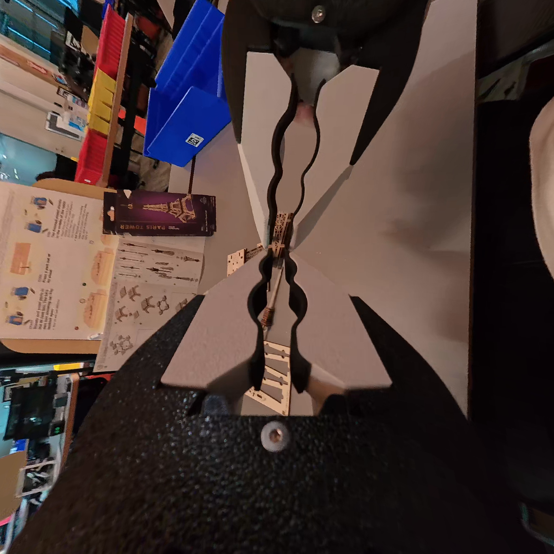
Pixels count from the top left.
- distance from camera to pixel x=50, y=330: 0.441 m
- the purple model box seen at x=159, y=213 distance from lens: 0.482 m
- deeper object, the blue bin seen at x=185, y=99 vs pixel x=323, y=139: the blue bin seen at x=185, y=99
